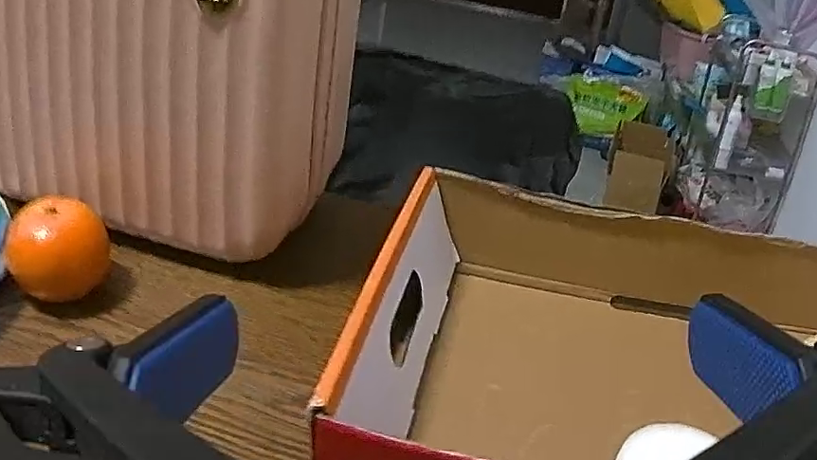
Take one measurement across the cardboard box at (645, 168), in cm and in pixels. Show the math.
Actual span ≈ 18.9 cm
Edge pixels: (607, 162), (669, 172)
Span in the image = sqrt((669 - 607)^2 + (172 - 162)^2) = 63 px
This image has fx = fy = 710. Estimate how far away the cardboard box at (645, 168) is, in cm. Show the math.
Distance = focal length * actual span / span in the image = 710 * 18.9 / 63 = 213.0 cm
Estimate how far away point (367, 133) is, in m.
1.245
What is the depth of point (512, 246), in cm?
45.6
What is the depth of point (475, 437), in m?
0.330
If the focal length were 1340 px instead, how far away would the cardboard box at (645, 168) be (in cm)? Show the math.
Distance = focal length * actual span / span in the image = 1340 * 18.9 / 63 = 402.0 cm
